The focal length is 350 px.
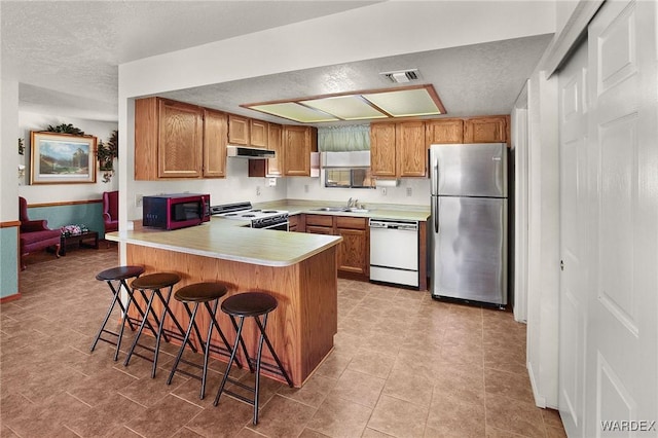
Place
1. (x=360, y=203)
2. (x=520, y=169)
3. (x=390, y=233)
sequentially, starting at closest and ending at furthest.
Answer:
1. (x=520, y=169)
2. (x=390, y=233)
3. (x=360, y=203)

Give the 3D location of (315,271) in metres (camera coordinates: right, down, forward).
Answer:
(-0.10, 0.39, 2.62)

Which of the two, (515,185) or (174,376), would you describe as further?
(515,185)

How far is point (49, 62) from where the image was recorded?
319 cm

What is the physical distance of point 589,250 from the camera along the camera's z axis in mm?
1404

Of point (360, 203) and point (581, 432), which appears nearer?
point (581, 432)

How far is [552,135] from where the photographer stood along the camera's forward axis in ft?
6.82

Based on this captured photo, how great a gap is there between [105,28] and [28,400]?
2.55 meters

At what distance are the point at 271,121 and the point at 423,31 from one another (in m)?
3.20

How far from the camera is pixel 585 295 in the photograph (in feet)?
5.11

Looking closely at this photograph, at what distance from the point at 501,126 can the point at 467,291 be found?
1.98 meters

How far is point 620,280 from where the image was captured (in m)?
1.13

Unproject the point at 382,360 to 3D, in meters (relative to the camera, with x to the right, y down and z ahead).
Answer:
(0.42, 1.10, 2.74)

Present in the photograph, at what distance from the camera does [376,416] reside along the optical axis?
2092 mm

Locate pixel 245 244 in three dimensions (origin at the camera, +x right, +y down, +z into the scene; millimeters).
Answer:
(-647, 194, 2721)

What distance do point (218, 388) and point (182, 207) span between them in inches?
70.7

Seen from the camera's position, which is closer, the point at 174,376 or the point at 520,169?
the point at 174,376

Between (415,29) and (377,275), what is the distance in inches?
122

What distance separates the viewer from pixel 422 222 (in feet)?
14.2

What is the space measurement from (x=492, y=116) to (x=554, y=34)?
251 cm

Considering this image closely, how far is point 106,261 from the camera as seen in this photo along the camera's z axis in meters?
5.94

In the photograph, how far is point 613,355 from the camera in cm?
117

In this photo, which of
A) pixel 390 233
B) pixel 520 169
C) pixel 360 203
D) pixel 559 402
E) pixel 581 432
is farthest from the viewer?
pixel 360 203
